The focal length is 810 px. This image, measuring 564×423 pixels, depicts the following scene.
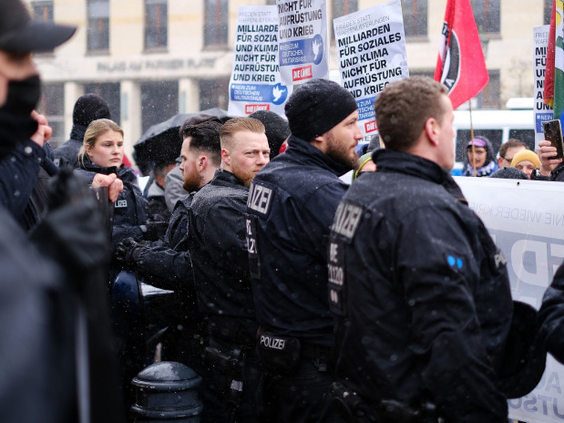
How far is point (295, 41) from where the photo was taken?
7.08 metres

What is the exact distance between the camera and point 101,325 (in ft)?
5.19

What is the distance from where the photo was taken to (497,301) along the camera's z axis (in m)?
3.10

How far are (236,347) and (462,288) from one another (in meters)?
2.21

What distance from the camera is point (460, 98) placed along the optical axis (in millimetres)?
7705

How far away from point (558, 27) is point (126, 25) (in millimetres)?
34813

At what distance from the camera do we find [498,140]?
22.7m

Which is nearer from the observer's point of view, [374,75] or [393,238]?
[393,238]

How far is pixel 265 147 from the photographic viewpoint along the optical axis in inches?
206

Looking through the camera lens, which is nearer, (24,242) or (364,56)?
(24,242)

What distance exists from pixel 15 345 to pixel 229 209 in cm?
357

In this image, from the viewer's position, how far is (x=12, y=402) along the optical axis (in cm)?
122

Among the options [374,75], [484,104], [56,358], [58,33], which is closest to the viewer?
[56,358]

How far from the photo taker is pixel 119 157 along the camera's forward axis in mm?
6643

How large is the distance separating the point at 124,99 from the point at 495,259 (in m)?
36.8

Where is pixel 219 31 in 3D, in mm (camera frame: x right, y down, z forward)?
(-2923, -8369, 37567)

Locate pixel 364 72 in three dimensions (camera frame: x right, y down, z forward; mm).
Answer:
(720, -1206, 7003)

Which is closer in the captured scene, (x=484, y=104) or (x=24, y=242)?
(x=24, y=242)

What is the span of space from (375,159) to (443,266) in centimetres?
63

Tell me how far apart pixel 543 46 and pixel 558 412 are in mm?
5513

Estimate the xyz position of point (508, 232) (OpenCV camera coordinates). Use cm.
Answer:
(123, 12, 436)

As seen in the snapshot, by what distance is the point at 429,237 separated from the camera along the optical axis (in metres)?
2.88

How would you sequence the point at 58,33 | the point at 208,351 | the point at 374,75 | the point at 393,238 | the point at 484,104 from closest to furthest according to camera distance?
the point at 58,33
the point at 393,238
the point at 208,351
the point at 374,75
the point at 484,104
